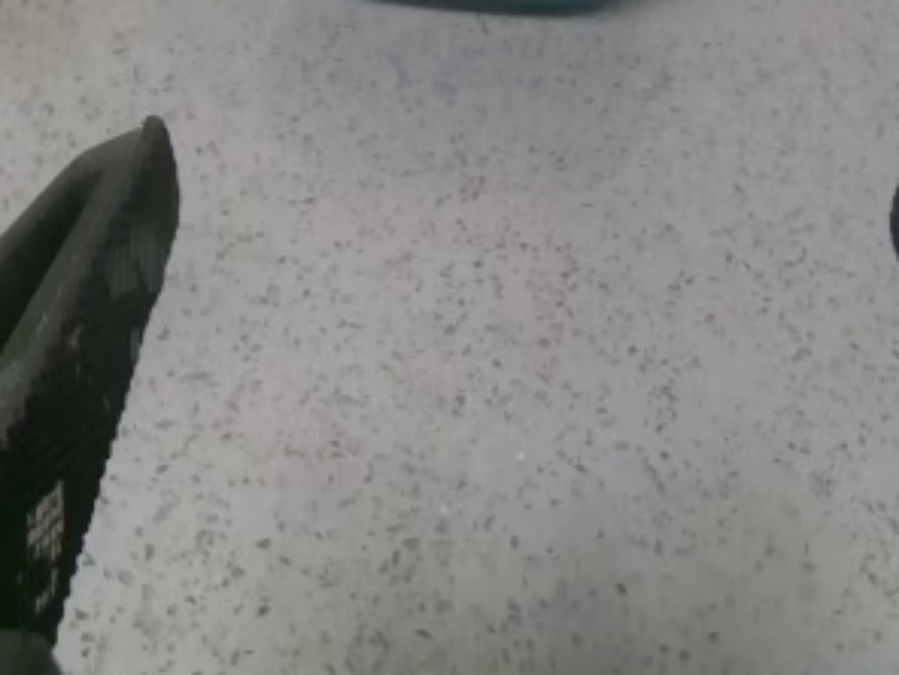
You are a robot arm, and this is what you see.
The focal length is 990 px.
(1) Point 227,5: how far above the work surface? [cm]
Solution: 0.0 cm.
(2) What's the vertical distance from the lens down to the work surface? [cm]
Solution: 26.4 cm.
